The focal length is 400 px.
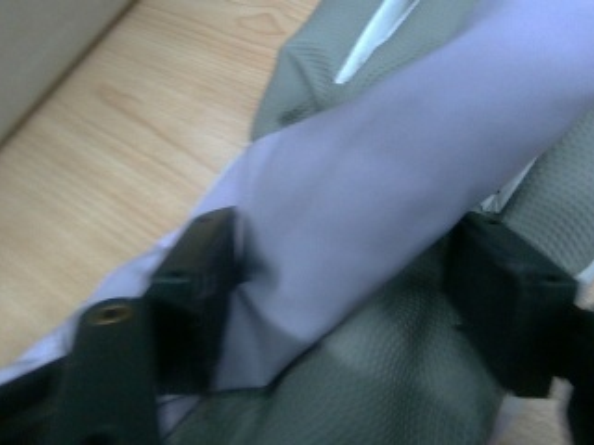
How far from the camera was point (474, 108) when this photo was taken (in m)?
0.069

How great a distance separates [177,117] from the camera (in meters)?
0.148

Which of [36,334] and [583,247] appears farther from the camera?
[36,334]

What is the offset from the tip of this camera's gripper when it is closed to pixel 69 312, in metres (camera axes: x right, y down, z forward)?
(-0.079, 0.021, 0.009)

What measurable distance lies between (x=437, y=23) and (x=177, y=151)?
9.2 cm

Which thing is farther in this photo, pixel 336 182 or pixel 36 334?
pixel 36 334

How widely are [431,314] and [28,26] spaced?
0.156 metres

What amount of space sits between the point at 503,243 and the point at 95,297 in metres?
0.094

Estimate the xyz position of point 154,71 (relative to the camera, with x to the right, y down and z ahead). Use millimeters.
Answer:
(-56, -59, 158)

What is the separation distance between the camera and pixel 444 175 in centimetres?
7.4

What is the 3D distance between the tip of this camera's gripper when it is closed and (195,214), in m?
0.041

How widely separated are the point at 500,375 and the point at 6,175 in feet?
0.538

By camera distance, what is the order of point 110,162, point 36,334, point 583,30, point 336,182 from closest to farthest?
point 583,30 < point 336,182 < point 36,334 < point 110,162

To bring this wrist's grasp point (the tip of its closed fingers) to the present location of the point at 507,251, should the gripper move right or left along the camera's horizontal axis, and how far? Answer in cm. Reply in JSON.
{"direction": "right", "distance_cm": 3.0}

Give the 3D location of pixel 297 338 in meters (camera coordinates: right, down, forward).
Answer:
(0.000, 0.026, 0.089)

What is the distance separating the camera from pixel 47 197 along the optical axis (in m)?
0.139

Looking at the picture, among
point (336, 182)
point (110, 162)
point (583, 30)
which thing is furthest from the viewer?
point (110, 162)

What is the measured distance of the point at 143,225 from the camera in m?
0.131

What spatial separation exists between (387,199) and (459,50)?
0.097 feet

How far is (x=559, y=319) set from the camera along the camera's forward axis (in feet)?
0.225

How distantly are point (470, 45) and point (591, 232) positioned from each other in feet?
0.170

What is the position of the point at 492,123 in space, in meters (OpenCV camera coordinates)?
(0.034, -0.017, 0.068)

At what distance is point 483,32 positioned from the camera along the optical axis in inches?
2.74

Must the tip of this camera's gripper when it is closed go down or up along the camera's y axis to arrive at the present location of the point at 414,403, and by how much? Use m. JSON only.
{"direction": "down", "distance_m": 0.032}

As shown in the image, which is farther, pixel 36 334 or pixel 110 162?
pixel 110 162

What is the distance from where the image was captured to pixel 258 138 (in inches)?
4.59

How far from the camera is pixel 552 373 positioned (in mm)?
71
